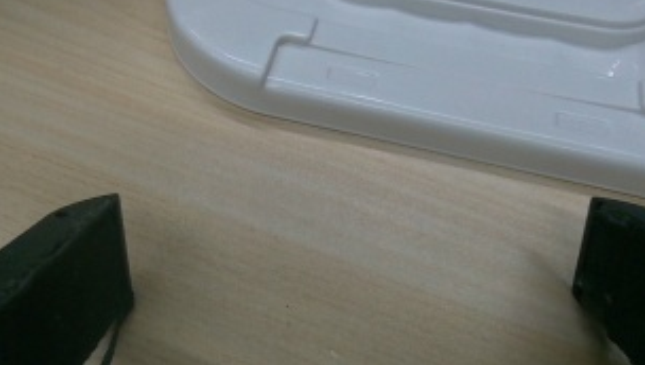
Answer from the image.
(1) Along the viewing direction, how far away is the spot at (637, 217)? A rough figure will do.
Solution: 8 centimeters
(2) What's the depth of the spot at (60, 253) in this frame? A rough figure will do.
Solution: 6 centimeters
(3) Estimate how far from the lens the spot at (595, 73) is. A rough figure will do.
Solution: 12 centimeters
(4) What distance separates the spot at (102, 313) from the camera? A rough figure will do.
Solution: 7 centimeters
